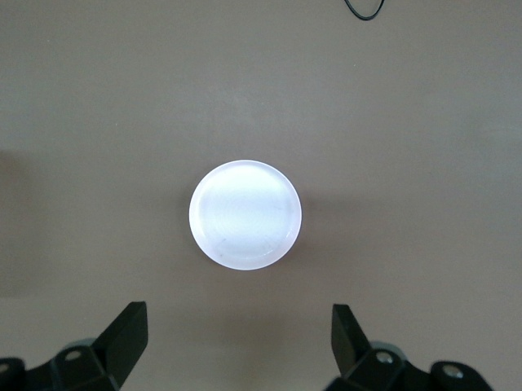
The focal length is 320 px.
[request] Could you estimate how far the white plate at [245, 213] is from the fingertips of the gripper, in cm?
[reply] About 37.1 cm
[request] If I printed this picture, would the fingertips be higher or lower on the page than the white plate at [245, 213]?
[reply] Lower
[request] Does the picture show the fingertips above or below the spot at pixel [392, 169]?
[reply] Below
